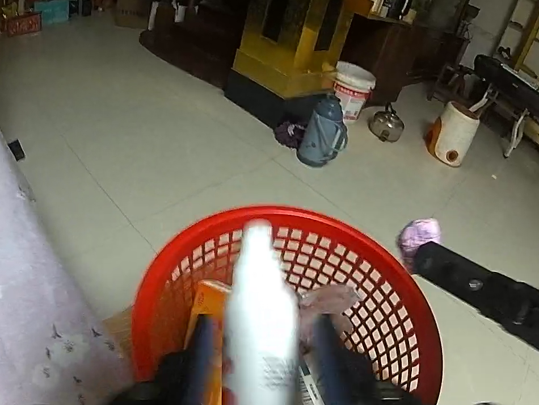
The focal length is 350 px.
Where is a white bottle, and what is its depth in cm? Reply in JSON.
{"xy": [262, 400], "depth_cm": 9.3}
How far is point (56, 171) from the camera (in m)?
1.361
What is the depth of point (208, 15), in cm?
252.9
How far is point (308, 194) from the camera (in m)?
1.614
